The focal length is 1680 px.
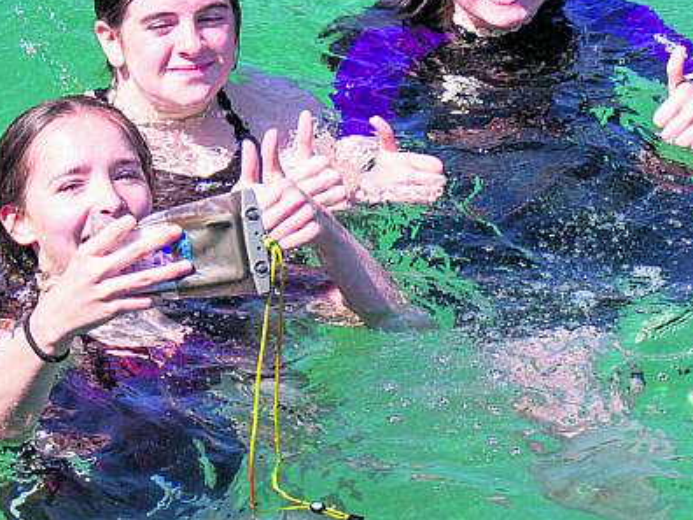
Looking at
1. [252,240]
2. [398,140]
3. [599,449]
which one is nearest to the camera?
[252,240]

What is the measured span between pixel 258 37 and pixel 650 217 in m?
2.22

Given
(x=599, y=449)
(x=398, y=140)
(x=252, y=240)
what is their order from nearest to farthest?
(x=252, y=240), (x=599, y=449), (x=398, y=140)

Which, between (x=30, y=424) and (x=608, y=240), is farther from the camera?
(x=608, y=240)

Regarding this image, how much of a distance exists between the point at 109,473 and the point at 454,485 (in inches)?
34.8

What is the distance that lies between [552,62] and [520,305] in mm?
1058

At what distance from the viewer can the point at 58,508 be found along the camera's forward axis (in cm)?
389

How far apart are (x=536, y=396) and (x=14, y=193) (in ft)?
4.81

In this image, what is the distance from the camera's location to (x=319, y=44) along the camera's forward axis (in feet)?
21.2

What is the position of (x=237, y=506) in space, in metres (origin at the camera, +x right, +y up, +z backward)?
(-0.27, -0.60, -4.07)

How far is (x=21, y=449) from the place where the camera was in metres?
3.93

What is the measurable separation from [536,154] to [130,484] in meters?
1.76

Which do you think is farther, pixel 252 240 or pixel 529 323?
pixel 529 323

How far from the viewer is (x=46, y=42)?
651cm

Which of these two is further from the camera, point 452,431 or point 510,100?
point 510,100

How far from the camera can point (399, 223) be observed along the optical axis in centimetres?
491

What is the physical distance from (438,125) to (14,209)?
163cm

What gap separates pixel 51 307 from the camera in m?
3.40

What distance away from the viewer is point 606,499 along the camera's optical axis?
13.8ft

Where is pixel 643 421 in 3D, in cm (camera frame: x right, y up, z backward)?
(78, -43, -442)

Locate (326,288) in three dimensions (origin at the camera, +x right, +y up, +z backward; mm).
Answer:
(-54, -75, -4507)

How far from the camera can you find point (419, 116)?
5232mm

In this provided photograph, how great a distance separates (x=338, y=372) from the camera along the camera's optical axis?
4.50 meters
